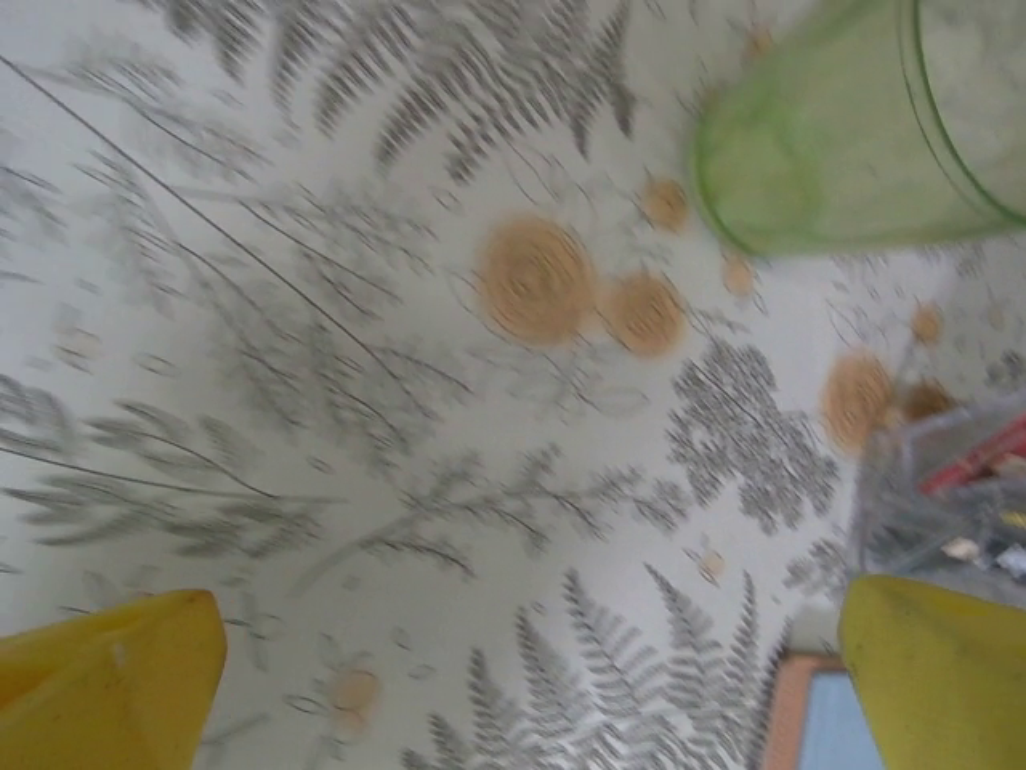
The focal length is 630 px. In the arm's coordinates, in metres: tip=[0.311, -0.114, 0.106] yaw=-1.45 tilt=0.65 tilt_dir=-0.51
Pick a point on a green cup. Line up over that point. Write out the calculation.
Green cup: pixel (836, 129)
Where the gripper would land: (396, 527)
Offset right in the picture: about 0.095 m
Offset up in the picture: about 0.101 m
Picture right, in the arm's axes = (cos(yaw), sin(yaw)) = (cos(-1.45), sin(-1.45)) = (0.121, -0.993)
Picture up, in the arm's axes = (-sin(yaw), cos(yaw)) = (0.993, 0.121)
Move = offset right * picture right + offset up * picture up = 0.095 * (0.121, -0.993) + 0.101 * (0.993, 0.121) = (0.112, -0.082) m
Goal = tip + move = (0.311, -0.114) + (0.112, -0.082) = (0.423, -0.196) m
Length of the move = sqrt(0.112^2 + (-0.082)^2) = 0.139 m
Lined up already (within 0.02 m)? 0.139 >= 0.02, so no
